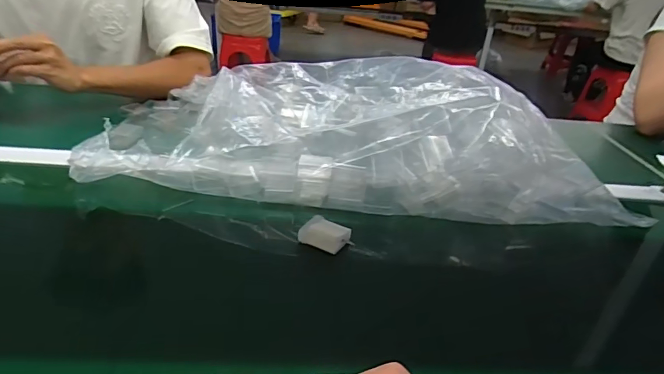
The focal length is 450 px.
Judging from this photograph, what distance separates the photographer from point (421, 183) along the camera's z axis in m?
0.58

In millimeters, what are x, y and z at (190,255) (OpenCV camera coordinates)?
(-330, 159, 1049)

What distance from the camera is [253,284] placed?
1.06 metres

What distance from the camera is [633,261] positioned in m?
0.78

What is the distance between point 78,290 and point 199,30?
0.61 meters

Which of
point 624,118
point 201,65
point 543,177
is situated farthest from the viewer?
point 624,118

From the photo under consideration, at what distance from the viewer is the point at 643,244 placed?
2.470 ft

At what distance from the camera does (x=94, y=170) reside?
579 millimetres

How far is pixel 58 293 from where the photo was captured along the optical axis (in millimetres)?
992

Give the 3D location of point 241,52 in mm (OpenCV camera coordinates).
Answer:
(-517, -762, 2570)

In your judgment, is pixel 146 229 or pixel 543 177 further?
pixel 146 229

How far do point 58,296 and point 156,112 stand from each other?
521 mm

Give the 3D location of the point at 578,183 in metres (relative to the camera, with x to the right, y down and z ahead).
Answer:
(0.311, -0.004, 0.572)

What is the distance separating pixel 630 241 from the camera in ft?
2.54

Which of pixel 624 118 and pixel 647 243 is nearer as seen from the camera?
pixel 647 243

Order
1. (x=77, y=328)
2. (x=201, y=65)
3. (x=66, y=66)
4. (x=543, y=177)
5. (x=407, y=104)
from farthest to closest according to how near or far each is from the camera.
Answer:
(x=77, y=328)
(x=201, y=65)
(x=66, y=66)
(x=407, y=104)
(x=543, y=177)

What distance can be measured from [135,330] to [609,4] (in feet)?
8.86

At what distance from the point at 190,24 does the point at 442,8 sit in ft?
6.63

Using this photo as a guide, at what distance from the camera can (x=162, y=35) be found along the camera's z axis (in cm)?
85.4

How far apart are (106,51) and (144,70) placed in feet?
0.39

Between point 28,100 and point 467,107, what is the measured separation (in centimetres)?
81.0

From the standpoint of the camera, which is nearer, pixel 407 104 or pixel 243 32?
pixel 407 104

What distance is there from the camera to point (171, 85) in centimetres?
84.7
